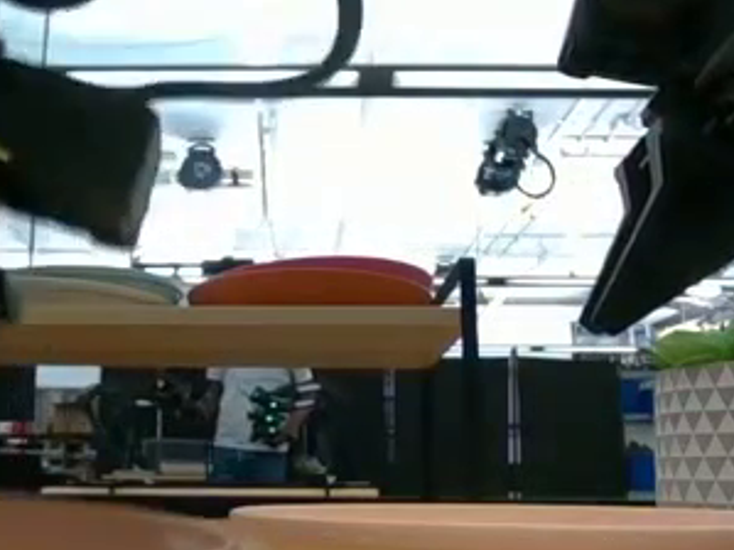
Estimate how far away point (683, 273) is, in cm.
29.3
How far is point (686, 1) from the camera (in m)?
0.283
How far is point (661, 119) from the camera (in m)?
0.271
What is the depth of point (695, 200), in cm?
28.9
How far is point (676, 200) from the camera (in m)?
0.290
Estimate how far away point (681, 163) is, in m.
0.282
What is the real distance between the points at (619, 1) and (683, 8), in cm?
2.4
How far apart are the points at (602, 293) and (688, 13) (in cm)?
10.4
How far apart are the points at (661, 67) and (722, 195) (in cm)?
6.7
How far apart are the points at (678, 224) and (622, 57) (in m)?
0.077
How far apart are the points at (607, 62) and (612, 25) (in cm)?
2.8
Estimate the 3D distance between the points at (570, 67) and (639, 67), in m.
0.030
